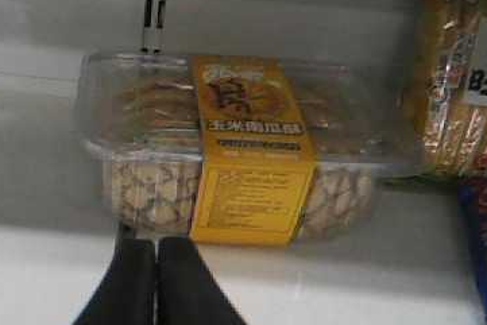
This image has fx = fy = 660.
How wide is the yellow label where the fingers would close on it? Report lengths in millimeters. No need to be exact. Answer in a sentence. I'd estimate 73 millimetres.
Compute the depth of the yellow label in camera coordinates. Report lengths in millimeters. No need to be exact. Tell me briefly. Approximately 430 millimetres.
